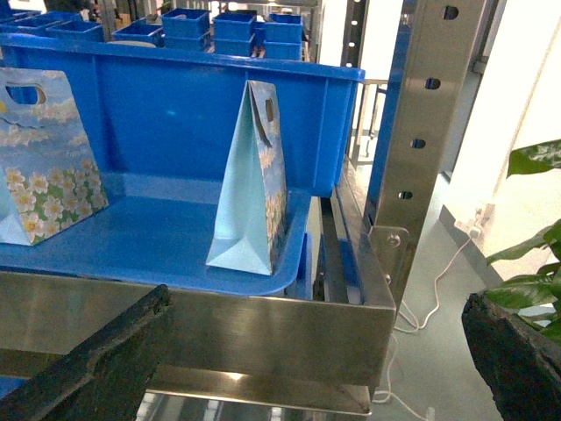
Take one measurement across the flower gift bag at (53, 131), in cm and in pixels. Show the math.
Physical size ~ 17.2 cm
Opposite edges: (53, 70), (53, 235)
Apparent size = 235 - 70 = 165 px
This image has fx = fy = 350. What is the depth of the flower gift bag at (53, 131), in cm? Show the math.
Distance = focal length * physical size / apparent size = 350 * 17.2 / 165 = 36.5 cm
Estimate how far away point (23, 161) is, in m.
0.319
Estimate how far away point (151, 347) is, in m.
0.086
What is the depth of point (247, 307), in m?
0.235
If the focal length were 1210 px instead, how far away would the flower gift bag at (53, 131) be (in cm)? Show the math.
Distance = focal length * physical size / apparent size = 1210 * 17.2 / 165 = 126.1 cm
